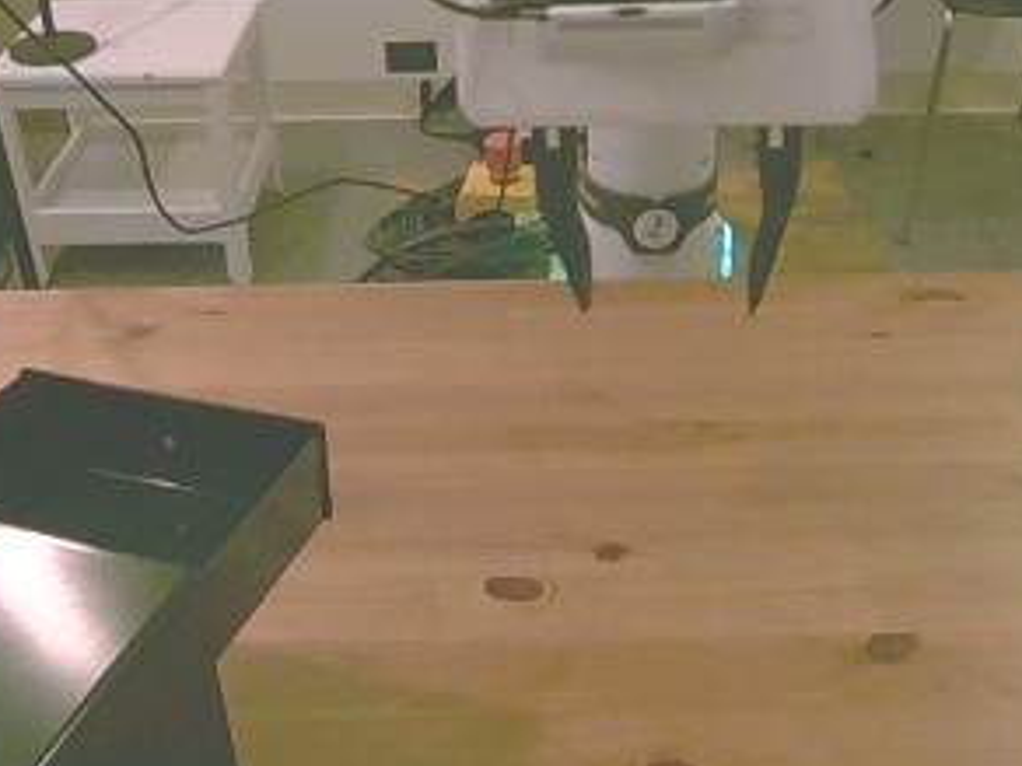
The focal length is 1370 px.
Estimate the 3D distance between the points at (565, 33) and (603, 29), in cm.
1.9
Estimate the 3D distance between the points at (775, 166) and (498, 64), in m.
0.140
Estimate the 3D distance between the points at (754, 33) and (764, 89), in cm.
2.6
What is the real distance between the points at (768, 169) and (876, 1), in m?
0.090
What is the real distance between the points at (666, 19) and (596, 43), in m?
0.034
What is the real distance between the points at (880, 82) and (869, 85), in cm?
0.5
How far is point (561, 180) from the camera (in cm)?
68.4
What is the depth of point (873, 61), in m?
0.610
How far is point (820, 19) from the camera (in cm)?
61.2
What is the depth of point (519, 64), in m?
0.660
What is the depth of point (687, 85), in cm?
63.9
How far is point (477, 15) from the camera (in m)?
0.650
